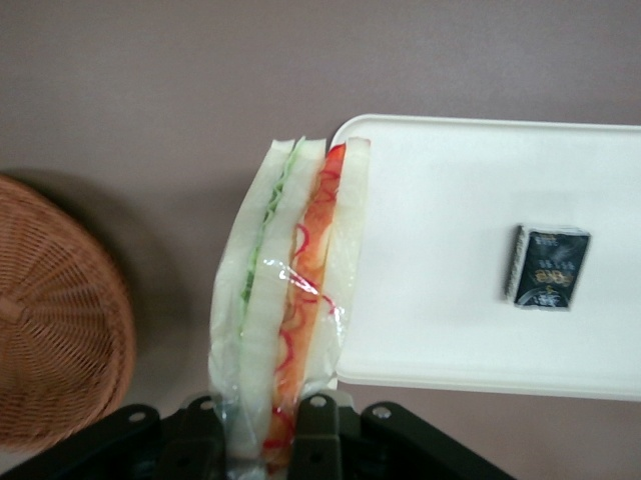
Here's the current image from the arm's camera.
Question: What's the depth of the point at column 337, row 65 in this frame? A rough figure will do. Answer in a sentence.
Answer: In this image, the depth of the point at column 337, row 65 is roughly 33 centimeters.

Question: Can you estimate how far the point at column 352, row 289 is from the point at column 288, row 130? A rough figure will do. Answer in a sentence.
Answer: A string stretched from the point at column 288, row 130 to the point at column 352, row 289 would measure 24 centimeters.

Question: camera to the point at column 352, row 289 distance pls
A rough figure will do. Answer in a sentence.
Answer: By my estimate, the point at column 352, row 289 is 14 centimeters from the camera.

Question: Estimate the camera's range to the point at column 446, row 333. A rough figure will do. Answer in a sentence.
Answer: The distance from the camera to the point at column 446, row 333 comes out to 40 centimeters.

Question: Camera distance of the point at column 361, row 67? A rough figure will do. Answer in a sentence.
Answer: The point at column 361, row 67 is at a depth of 33 centimeters.

